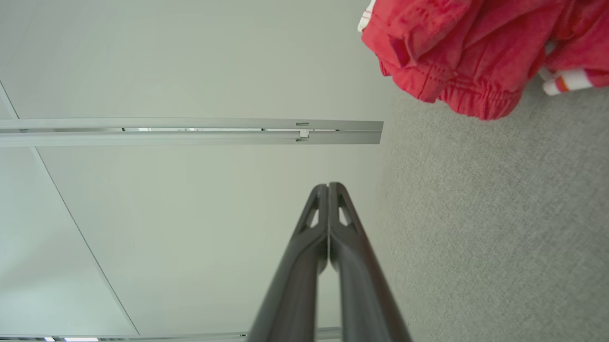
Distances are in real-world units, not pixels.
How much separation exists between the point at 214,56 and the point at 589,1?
71.2 centimetres

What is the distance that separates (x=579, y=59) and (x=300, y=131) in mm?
705

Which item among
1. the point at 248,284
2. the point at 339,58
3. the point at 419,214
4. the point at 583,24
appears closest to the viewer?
the point at 583,24

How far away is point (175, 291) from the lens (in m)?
1.19

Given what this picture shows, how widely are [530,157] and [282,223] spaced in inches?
34.87

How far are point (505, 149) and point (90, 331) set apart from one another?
1.75 meters

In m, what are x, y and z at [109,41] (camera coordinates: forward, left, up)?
(0.668, 0.470, 0.315)

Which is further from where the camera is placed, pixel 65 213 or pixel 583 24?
pixel 65 213

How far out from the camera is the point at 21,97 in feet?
2.43

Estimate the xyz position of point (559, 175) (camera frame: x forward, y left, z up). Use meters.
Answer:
(0.126, -0.127, -0.002)

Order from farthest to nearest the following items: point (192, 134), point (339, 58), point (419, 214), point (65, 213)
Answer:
point (65, 213)
point (192, 134)
point (339, 58)
point (419, 214)

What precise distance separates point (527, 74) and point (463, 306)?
0.17 m

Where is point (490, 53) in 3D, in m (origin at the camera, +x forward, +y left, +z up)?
(0.120, -0.086, 0.055)

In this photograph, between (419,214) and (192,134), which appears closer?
(419,214)

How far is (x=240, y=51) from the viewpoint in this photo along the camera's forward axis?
67.9 cm

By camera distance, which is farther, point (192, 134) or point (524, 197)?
point (192, 134)

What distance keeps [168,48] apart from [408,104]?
626mm

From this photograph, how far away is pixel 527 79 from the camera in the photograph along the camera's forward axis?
0.402 ft

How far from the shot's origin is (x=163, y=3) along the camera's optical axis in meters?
0.62

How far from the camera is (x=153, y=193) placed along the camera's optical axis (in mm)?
910

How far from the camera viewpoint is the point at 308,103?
746mm

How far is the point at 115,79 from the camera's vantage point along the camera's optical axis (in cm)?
71.8

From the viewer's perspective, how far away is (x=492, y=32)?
0.375ft
